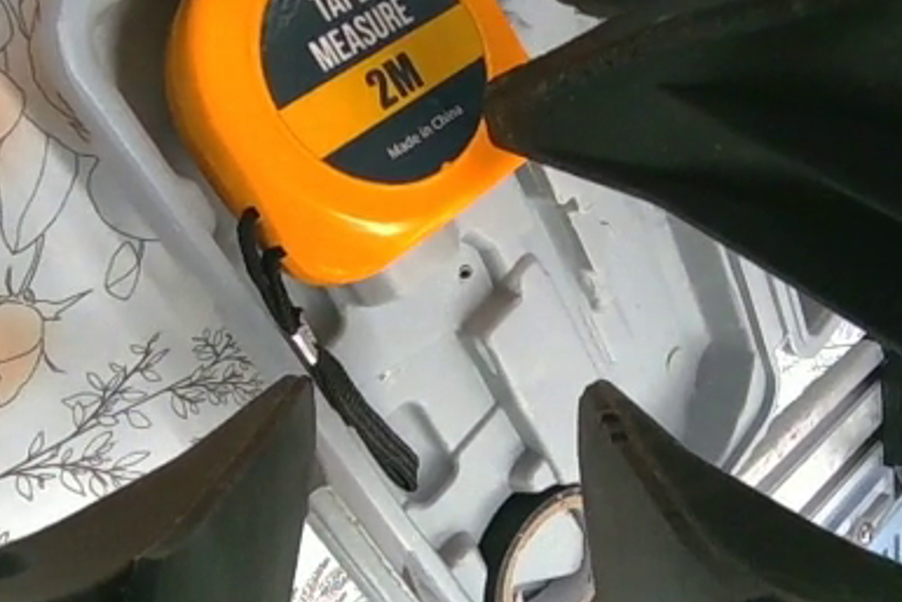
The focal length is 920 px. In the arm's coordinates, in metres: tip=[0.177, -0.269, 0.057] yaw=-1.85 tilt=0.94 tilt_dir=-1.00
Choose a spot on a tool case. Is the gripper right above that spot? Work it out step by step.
Tool case: at (561, 286)
Going straight down, the gripper lands at: (320, 348)
Offset right in the image ≈ 0.066 m
Offset up in the image ≈ 0.003 m
Image right, in the arm's axes = (cos(yaw), sin(yaw)) = (cos(-1.85), sin(-1.85)) = (-0.276, -0.961)
Image up, in the arm's axes = (-sin(yaw), cos(yaw)) = (0.961, -0.276)
Move = offset right · image right + offset up · image up = 0.066 · (-0.276, -0.961) + 0.003 · (0.961, -0.276) = (-0.015, -0.064) m
New position = tip + move = (0.177, -0.269) + (-0.015, -0.064) = (0.162, -0.333) m
Distance to move = √((-0.015)² + (-0.064)²) = 0.066 m
Lined up (within 0.02 m)? 0.066 ≥ 0.02, so no
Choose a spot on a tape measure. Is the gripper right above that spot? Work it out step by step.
Tape measure: at (343, 40)
Going straight down, the gripper lands at: (320, 348)
Offset right in the image ≈ -0.006 m (as if seen from straight overhead; perspective puts the point's pixel right of the landing spot)
Offset up in the image ≈ 0.057 m
Image right, in the arm's axes = (cos(yaw), sin(yaw)) = (cos(-1.85), sin(-1.85)) = (-0.276, -0.961)
Image up, in the arm's axes = (-sin(yaw), cos(yaw)) = (0.961, -0.276)
Move = offset right · image right + offset up · image up = -0.006 · (-0.276, -0.961) + 0.057 · (0.961, -0.276) = (0.056, -0.010) m
New position = tip + move = (0.177, -0.269) + (0.056, -0.010) = (0.233, -0.279) m
Distance to move = √(0.056² + (-0.010)²) = 0.057 m
Lined up (within 0.02 m)? 0.057 ≥ 0.02, so no
